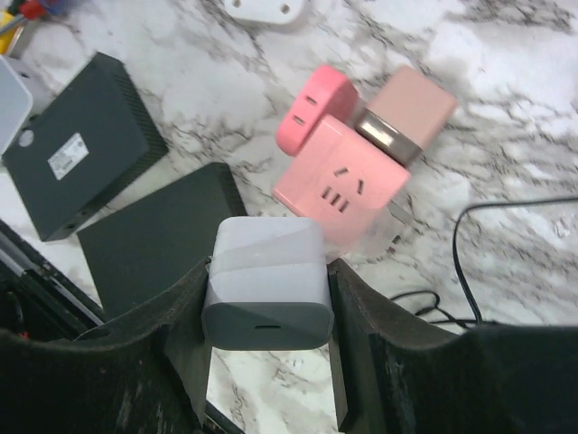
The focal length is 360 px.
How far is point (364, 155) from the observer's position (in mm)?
196

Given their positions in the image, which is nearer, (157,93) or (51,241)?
(157,93)

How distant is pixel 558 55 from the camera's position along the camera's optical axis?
8.33 inches

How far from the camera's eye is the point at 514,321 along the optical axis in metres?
0.23

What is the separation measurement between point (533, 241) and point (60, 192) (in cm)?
38.4

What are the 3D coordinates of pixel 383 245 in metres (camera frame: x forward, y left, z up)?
(0.255, -0.066, -0.019)

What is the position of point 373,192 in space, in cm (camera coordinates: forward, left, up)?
(19.6, -4.5, 1.5)

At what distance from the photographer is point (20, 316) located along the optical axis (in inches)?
14.77

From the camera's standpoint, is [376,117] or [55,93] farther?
[55,93]

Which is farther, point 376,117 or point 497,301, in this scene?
point 497,301

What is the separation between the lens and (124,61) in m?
0.32

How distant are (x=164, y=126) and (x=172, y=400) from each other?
0.896ft

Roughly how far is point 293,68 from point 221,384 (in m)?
0.27

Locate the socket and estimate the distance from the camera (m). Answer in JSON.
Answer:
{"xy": [339, 185], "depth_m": 0.202}

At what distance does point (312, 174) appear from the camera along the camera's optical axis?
8.10 inches

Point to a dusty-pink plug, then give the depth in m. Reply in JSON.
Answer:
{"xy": [406, 113], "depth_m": 0.197}

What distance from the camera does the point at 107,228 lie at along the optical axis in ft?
1.01

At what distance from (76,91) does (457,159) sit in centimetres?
31.7

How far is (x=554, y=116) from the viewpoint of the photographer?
0.21 m

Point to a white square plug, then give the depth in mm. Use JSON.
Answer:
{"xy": [264, 280], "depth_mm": 113}
